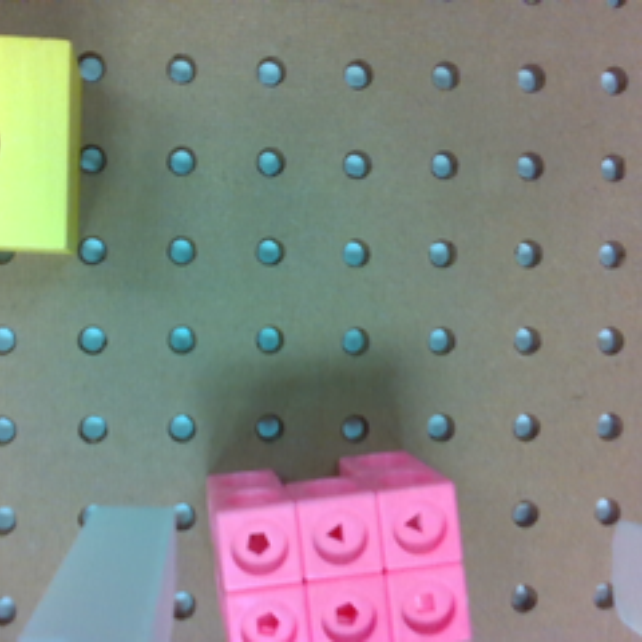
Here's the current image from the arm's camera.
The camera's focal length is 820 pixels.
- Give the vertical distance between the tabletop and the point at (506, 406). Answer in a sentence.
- It's 0.0 inches up.
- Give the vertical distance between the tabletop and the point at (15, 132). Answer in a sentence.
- Its height is 1.2 inches.
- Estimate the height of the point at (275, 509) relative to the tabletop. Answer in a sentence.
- Its height is 1.5 inches.
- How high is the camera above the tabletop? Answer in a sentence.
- It's 9.2 inches up.
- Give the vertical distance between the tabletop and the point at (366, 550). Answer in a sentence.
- Its height is 1.5 inches.
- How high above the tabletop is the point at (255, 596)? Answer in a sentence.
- It's 1.6 inches up.
